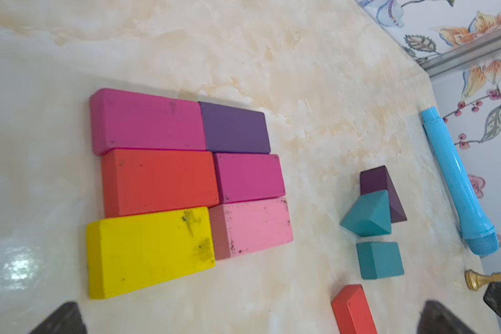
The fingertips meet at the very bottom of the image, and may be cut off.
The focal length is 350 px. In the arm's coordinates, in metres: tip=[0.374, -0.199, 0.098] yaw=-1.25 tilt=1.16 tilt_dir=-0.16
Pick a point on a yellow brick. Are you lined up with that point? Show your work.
Yellow brick: pixel (143, 249)
Spot straight below the gripper: (105, 322)
Offset right in the picture ≈ 0.005 m
Offset up in the picture ≈ 0.027 m
Picture right, in the arm's axes = (cos(yaw), sin(yaw)) = (cos(-1.25), sin(-1.25)) = (0.315, -0.949)
Picture up, in the arm's axes = (-sin(yaw), cos(yaw)) = (0.949, 0.315)
Move = offset right × picture right + offset up × picture up = 0.005 × (0.315, -0.949) + 0.027 × (0.949, 0.315) = (0.027, 0.004) m
Target = tip + move = (0.374, -0.199) + (0.027, 0.004) = (0.401, -0.195) m
Distance to move = √(0.027² + 0.004²) = 0.027 m
Lined up (within 0.02 m)? 0.027 ≥ 0.02, so no
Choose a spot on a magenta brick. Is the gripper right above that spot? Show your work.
Magenta brick: pixel (133, 119)
Spot straight below the gripper: (105, 322)
Offset right in the picture ≈ -0.010 m (measured in the arm's xy plane; from this camera angle, the point appears right of the landing spot)
Offset up in the picture ≈ 0.083 m
Picture right, in the arm's axes = (cos(yaw), sin(yaw)) = (cos(-1.25), sin(-1.25)) = (0.315, -0.949)
Picture up, in the arm's axes = (-sin(yaw), cos(yaw)) = (0.949, 0.315)
Move = offset right × picture right + offset up × picture up = -0.010 × (0.315, -0.949) + 0.083 × (0.949, 0.315) = (0.076, 0.036) m
Target = tip + move = (0.374, -0.199) + (0.076, 0.036) = (0.450, -0.163) m
Distance to move = √(0.076² + 0.036²) = 0.084 m
Lined up (within 0.02 m)? 0.084 ≥ 0.02, so no
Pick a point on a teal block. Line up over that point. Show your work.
Teal block: pixel (368, 217)
Spot straight below the gripper: (105, 322)
Offset right in the picture ≈ 0.205 m
Offset up in the picture ≈ 0.073 m
Picture right, in the arm's axes = (cos(yaw), sin(yaw)) = (cos(-1.25), sin(-1.25)) = (0.315, -0.949)
Picture up, in the arm's axes = (-sin(yaw), cos(yaw)) = (0.949, 0.315)
Move = offset right × picture right + offset up × picture up = 0.205 × (0.315, -0.949) + 0.073 × (0.949, 0.315) = (0.134, -0.172) m
Target = tip + move = (0.374, -0.199) + (0.134, -0.172) = (0.508, -0.371) m
Distance to move = √(0.134² + (-0.172)²) = 0.218 m
Lined up already (within 0.02 m)? 0.218 ≥ 0.02, so no
